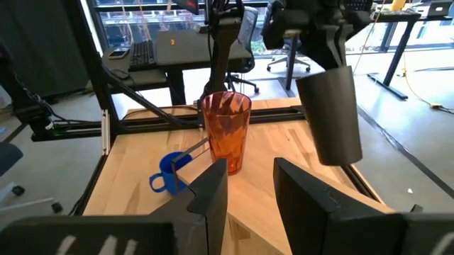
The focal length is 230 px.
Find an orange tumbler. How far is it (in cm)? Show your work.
Location: (225, 105)
Edges: (206, 129), (246, 135)
Size in the image = sqrt((246 - 206)^2 + (135 - 129)^2) = 40 px
Real size ≈ 7.3 cm
Depth = focal length * real size / size in the image = 230 * 7.3 / 40 = 42.0 cm
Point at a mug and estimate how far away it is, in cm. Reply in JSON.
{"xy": [166, 173], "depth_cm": 56.7}
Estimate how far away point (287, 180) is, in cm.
8.5
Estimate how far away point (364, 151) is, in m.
2.19
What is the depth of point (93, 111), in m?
2.65
